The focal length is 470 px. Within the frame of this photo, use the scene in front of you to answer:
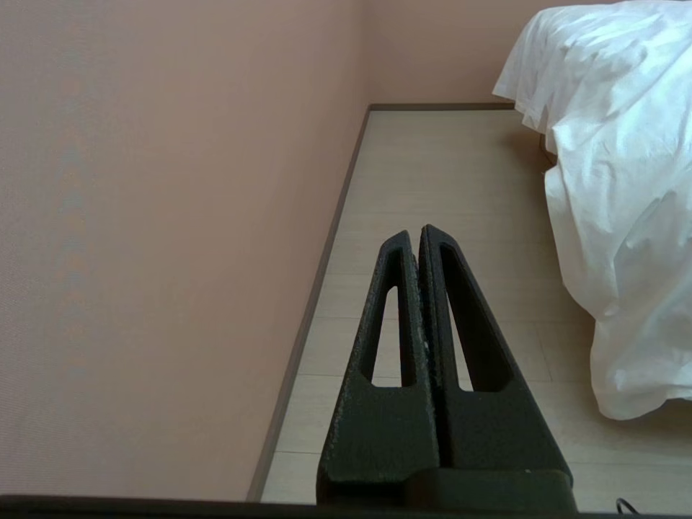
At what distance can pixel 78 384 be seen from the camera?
375 mm

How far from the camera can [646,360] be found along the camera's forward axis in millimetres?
711

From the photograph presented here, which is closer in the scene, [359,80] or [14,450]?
[14,450]

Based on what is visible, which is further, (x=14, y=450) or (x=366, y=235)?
(x=366, y=235)

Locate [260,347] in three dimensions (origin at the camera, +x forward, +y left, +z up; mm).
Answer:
(823, 146, -152)

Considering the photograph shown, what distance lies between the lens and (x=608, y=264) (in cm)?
69.5

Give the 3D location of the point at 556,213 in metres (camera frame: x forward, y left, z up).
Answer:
(0.723, -0.333, 0.073)

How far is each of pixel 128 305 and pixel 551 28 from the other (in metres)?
1.685

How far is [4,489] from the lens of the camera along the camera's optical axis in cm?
31.0

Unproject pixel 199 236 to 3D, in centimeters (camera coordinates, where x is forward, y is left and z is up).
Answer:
(58.8, 17.8, 2.8)

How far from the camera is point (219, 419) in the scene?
64.8 cm

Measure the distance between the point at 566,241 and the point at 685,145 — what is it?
0.205m

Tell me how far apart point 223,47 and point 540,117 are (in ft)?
3.164

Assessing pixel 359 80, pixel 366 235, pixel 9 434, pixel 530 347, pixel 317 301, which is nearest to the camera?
pixel 9 434

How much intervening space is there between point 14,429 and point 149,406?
0.167m

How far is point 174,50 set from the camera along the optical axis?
0.526m

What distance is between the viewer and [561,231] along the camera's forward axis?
732mm

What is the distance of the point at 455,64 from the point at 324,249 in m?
1.887

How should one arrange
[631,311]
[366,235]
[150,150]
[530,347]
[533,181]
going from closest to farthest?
[150,150] < [631,311] < [530,347] < [366,235] < [533,181]

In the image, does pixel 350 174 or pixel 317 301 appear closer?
pixel 317 301

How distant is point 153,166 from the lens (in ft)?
1.595

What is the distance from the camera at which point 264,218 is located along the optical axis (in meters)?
0.853

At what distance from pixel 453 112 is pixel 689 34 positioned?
195.8 cm
